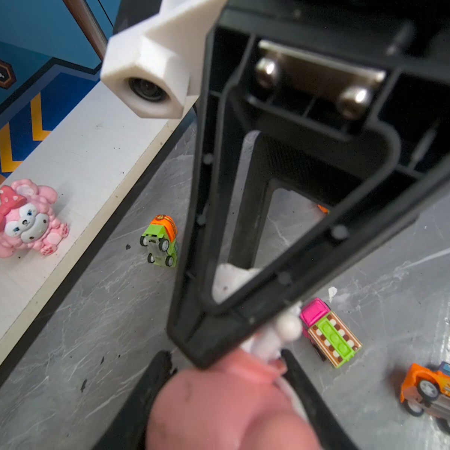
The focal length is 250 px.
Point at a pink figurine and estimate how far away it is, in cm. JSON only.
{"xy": [21, 224], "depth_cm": 22.0}
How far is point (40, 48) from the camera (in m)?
0.50
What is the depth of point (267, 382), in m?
0.07
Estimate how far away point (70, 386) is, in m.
0.25
